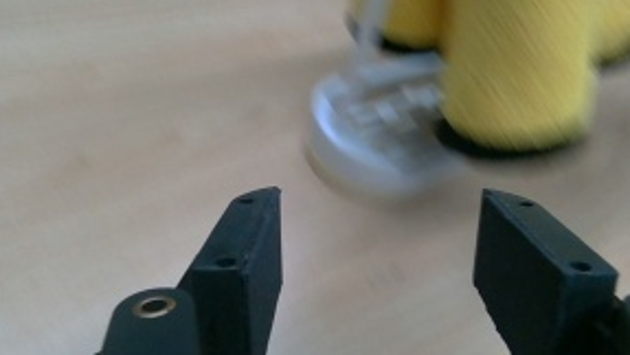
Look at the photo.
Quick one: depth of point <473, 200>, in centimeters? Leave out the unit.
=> 23.2
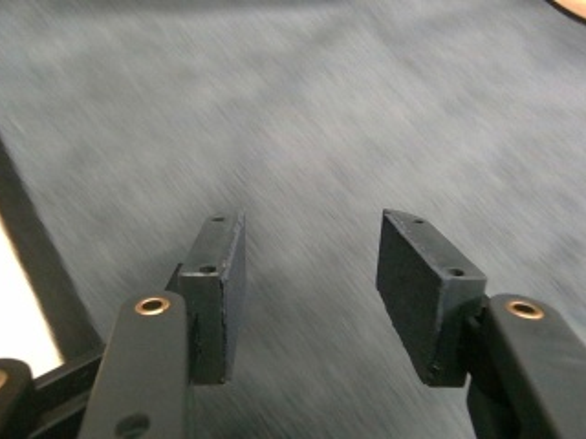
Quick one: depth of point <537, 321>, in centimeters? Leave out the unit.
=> 6.5
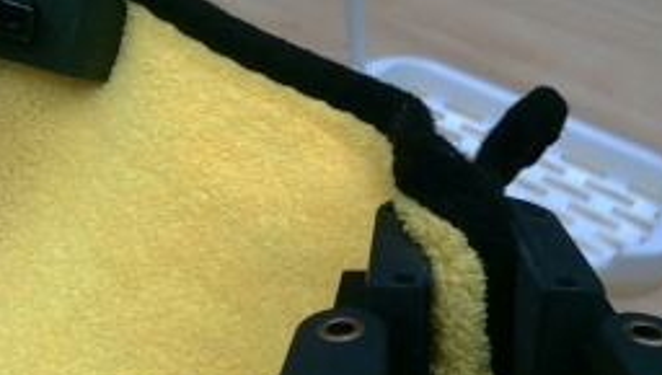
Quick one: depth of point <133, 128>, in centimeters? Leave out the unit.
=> 15.6
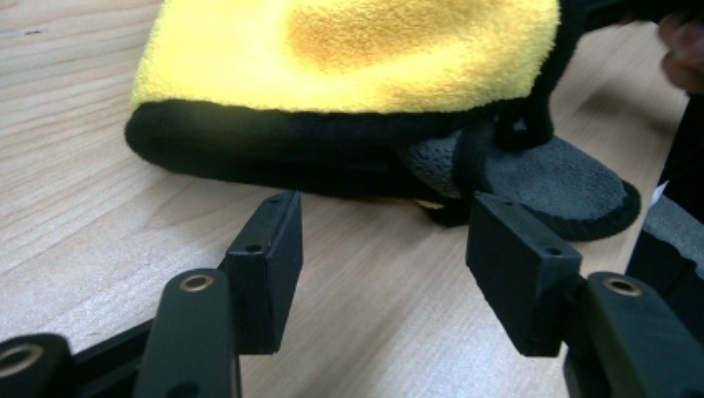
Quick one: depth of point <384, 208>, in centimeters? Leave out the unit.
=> 14.8
